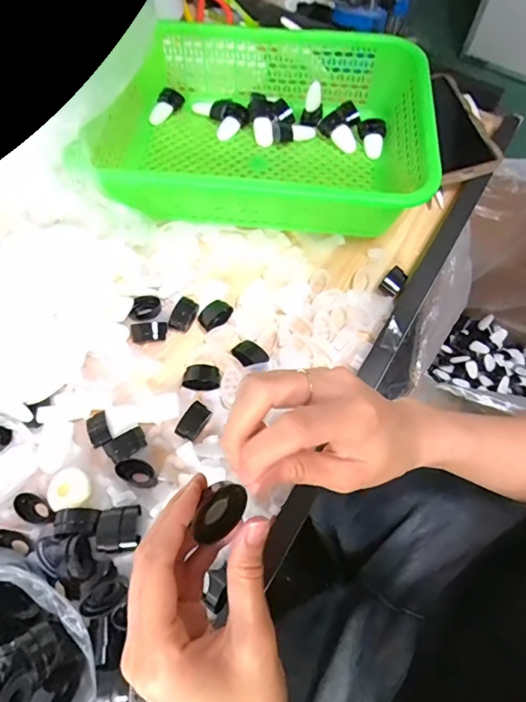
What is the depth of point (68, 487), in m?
0.351
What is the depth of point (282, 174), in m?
0.443
